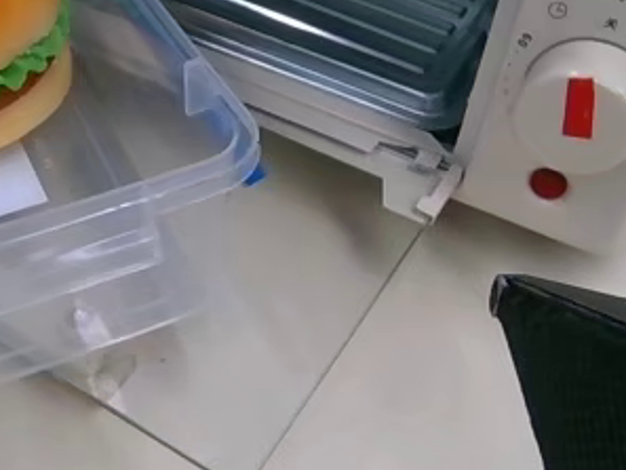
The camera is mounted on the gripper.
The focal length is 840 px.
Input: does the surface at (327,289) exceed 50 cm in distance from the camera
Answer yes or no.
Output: No
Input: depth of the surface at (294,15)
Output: 35.3 cm
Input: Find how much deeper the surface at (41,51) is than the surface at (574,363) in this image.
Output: 15.8 cm
